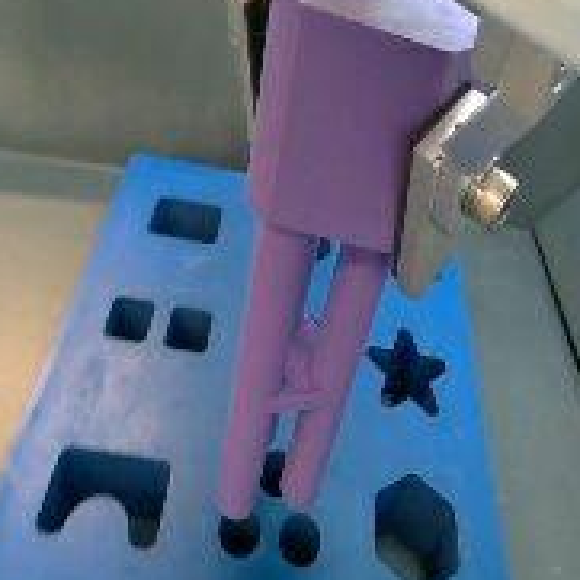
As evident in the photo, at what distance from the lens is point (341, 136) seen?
0.389ft

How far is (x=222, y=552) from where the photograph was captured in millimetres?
216

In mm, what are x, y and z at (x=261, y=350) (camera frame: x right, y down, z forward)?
(-9, 14, 158)

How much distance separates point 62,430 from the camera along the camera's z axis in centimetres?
23.9

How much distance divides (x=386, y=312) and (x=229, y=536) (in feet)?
0.43

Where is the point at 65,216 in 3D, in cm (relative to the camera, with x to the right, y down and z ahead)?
(-16.9, -4.2, 38.7)

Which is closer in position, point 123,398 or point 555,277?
point 123,398

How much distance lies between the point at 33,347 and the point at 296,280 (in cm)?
24.1

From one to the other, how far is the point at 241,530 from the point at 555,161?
348 mm

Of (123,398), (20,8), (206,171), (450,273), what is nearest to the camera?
(123,398)

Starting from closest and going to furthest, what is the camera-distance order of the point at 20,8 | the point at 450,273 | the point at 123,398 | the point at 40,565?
the point at 40,565, the point at 123,398, the point at 450,273, the point at 20,8

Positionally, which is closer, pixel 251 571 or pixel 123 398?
pixel 251 571

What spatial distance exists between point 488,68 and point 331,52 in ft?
0.11

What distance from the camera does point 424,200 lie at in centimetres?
11.5

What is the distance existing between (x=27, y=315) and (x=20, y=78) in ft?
0.51

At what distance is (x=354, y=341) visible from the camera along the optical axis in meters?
0.16

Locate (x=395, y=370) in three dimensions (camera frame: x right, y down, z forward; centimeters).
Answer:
(6.6, 3.7, 30.9)

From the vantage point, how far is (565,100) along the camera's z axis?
15.35 inches

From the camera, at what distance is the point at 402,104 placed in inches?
4.44

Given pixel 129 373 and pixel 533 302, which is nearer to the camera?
pixel 129 373

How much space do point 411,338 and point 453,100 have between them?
0.626 feet

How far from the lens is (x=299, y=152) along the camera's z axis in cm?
12.2

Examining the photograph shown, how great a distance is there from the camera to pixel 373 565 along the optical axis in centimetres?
21.8
